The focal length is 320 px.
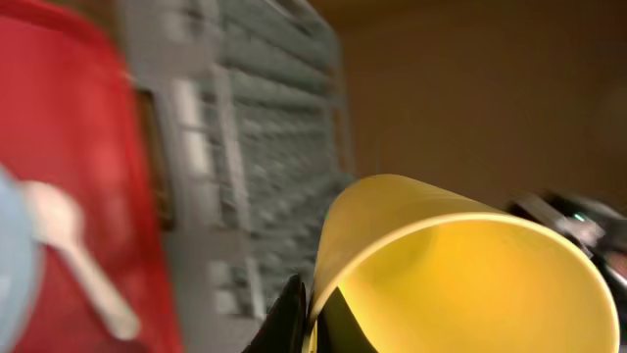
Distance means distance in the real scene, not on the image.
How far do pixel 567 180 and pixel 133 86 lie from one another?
932 millimetres

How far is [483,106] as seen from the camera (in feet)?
2.676

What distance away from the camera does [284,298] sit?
0.077 metres

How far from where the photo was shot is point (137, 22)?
0.306 metres

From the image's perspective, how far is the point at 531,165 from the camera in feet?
2.603

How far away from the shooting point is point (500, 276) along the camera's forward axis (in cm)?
10.9

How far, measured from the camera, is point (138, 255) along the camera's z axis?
30.6 centimetres

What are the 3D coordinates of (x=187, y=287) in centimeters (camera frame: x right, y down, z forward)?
(-13.5, 11.8, 33.9)

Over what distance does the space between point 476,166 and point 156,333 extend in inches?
31.97

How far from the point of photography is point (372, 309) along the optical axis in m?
0.137

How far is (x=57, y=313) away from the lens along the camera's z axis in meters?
0.237

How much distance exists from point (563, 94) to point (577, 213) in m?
0.591

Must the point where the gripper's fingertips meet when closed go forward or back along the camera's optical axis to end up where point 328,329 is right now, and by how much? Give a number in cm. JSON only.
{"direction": "back", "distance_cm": 3.3}

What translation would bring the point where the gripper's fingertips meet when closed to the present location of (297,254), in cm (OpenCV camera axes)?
(-2.7, 9.7, 44.7)

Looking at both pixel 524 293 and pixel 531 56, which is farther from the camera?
pixel 531 56

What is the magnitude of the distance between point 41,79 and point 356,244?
290 millimetres

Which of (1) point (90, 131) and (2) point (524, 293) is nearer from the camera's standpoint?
(2) point (524, 293)

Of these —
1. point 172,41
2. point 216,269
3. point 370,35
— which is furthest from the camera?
point 370,35

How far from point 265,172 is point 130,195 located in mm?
231

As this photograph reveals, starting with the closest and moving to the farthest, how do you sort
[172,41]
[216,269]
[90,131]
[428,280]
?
[428,280] < [90,131] < [172,41] < [216,269]

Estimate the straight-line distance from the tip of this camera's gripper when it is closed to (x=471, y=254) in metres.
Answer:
0.065

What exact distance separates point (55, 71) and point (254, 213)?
0.287 meters

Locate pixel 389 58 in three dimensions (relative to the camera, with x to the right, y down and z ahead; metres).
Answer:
(0.210, -0.331, 0.879)

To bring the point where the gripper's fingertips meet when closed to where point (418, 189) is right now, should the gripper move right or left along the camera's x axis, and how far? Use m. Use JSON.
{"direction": "right", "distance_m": 0.035}

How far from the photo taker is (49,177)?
0.241 m

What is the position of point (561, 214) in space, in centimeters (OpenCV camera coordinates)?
(21.3, 3.2, 26.9)

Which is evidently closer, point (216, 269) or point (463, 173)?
point (216, 269)
